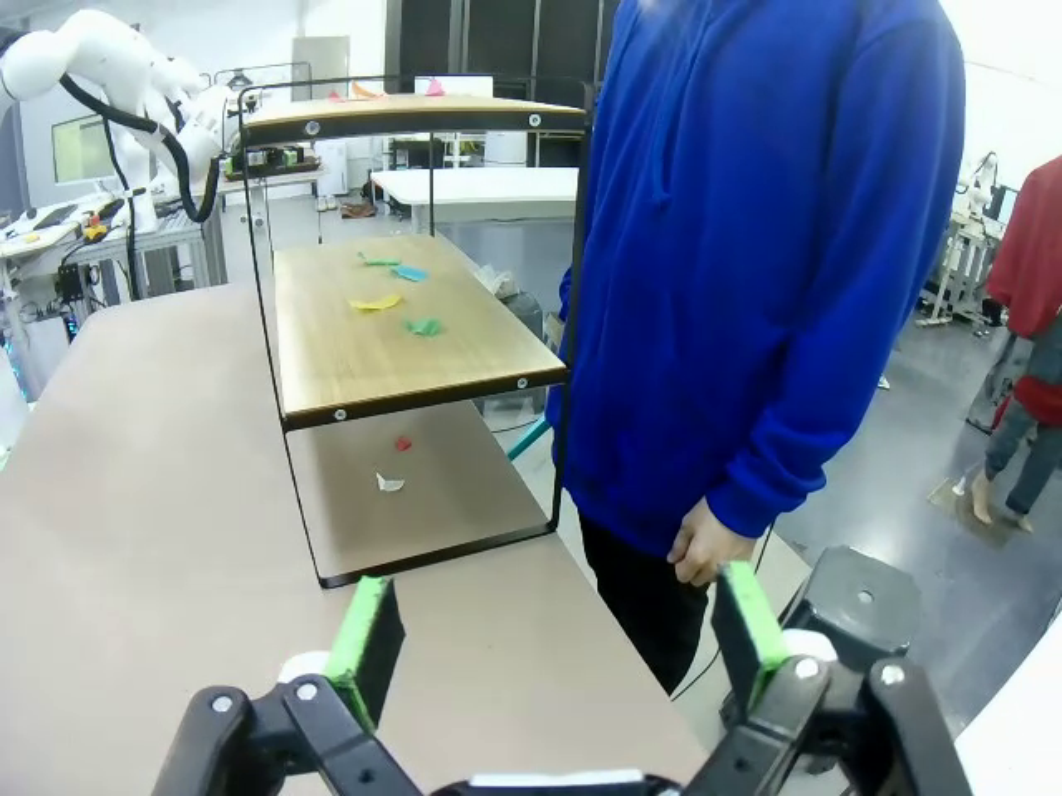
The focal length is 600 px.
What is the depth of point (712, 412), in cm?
58.7
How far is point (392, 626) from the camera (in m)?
0.13
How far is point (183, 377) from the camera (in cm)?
72.1
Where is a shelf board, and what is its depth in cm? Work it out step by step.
Pixel: (462, 504)
Opposite edges: (304, 512), (507, 462)
Size in the image = sqrt((507 - 304)**2 + (512 - 462)**2) = 209 px
True size ~ 20.6 cm
Depth = focal length * true size / size in the image = 600 * 20.6 / 209 = 59.1 cm
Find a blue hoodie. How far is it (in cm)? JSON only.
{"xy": [775, 156], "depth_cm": 44.0}
